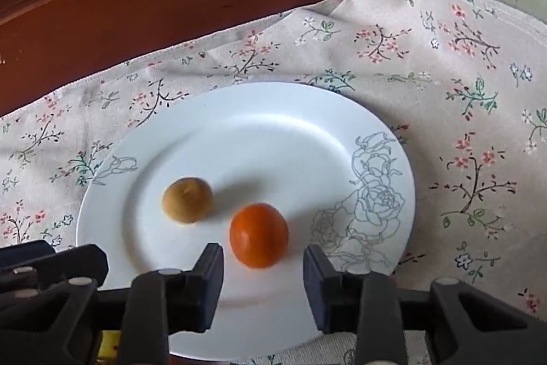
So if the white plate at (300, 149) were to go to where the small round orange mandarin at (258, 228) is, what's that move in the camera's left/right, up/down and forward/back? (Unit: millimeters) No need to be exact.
27 millimeters left, 41 millimeters down, 67 millimeters back
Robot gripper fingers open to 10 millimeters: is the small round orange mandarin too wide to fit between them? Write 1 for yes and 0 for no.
1
